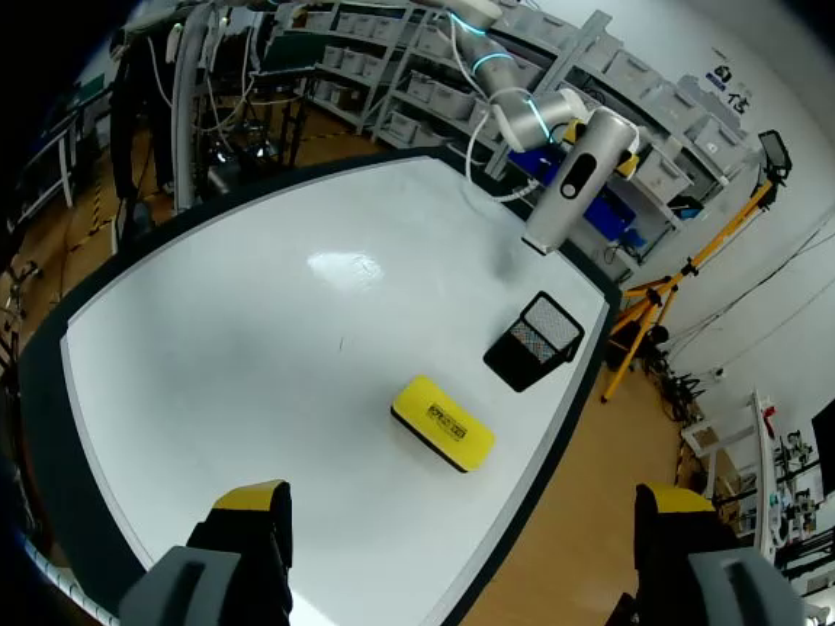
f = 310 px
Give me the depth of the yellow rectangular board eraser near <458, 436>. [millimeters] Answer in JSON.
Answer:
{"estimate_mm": 305}
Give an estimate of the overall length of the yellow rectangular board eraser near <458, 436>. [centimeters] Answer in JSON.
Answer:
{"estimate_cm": 10.9}
